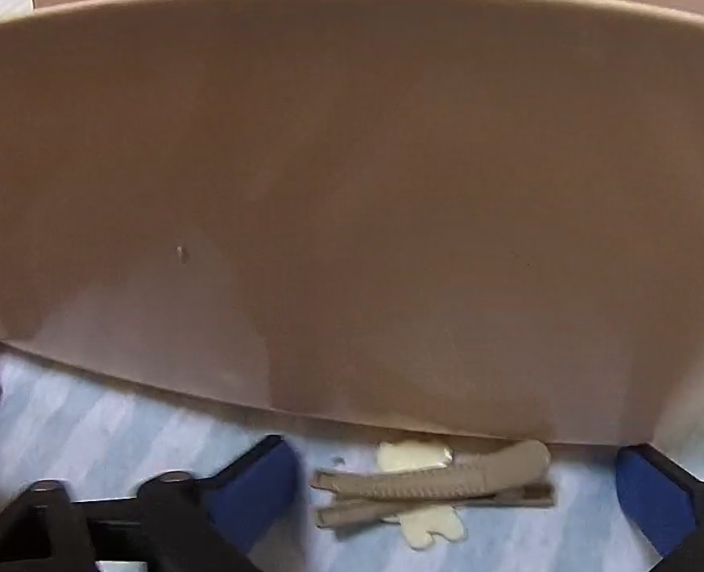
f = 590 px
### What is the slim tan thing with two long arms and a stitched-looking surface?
It looks like a hair clip.

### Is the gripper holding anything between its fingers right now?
No, its fingers are open and aren't gripping anything.

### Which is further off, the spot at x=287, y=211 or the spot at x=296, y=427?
I think the spot at x=296, y=427.

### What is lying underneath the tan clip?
A small, flat, cream-coloured piece with a rounded shape is under it.

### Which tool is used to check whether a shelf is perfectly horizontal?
A spirit level

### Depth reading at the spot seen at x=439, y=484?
Looks like 0.133 m.

